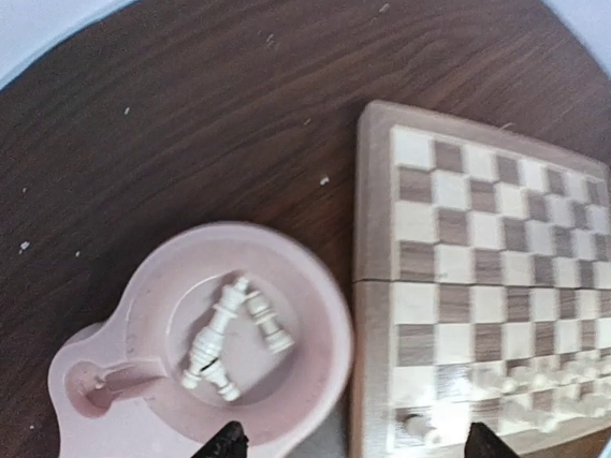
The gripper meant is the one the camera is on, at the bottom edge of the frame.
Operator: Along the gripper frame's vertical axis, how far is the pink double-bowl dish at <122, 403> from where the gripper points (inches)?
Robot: 2.3 inches down.
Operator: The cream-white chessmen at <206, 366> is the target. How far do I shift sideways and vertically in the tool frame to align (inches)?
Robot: 3.9 inches to the left, then 2.7 inches down.
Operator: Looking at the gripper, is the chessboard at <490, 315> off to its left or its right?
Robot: Right.
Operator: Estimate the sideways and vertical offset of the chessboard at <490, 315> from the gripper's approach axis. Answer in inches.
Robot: 4.0 inches to the right, then 2.5 inches down.
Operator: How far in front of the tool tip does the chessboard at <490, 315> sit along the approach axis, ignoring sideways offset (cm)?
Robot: Approximately 15.8 centimeters.
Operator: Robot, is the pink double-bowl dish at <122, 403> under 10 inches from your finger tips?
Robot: Yes.
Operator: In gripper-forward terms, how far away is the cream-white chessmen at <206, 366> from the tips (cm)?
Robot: Approximately 10.4 centimeters.
